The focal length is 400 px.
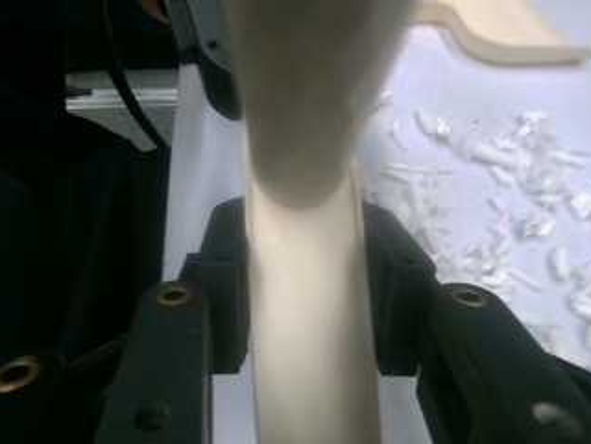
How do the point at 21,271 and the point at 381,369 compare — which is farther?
the point at 21,271

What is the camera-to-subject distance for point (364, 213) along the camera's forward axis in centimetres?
9.9

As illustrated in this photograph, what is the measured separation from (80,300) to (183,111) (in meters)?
0.151

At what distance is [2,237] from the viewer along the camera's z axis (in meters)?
0.220

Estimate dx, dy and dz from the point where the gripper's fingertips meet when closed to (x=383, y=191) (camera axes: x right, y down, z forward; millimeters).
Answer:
(54, -26, 144)

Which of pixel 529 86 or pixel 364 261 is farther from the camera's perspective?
pixel 529 86

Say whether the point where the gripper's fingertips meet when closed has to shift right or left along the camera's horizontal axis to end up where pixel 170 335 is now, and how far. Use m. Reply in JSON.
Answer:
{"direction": "left", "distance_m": 0.020}

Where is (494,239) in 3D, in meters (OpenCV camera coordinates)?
(0.114, 0.010, 0.241)

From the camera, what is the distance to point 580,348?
0.205 meters

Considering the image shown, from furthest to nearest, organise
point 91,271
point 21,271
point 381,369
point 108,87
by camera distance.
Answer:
point 108,87 → point 91,271 → point 21,271 → point 381,369

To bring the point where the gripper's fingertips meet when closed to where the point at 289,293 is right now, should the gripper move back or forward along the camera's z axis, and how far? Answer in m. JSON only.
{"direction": "back", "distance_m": 0.026}

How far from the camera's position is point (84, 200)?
293mm

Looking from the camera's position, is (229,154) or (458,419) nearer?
(458,419)

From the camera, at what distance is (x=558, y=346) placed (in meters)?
0.205

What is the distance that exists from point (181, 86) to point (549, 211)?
0.273 meters

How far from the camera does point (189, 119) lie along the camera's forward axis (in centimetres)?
29.0

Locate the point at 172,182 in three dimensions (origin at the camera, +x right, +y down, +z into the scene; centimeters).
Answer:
(-7.9, -2.5, 25.2)

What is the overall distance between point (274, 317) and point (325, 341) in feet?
0.038

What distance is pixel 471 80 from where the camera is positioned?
1.109ft

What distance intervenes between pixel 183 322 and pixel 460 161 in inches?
10.11

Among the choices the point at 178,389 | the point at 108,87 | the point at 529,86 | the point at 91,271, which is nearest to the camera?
the point at 178,389

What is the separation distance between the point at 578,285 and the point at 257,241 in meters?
0.212

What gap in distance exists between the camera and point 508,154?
28.6 cm

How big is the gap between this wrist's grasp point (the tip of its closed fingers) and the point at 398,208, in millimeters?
149

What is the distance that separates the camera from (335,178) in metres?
0.094

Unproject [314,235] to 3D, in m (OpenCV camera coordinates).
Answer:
(0.004, 0.003, 0.093)

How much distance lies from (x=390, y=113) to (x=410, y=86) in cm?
4.2
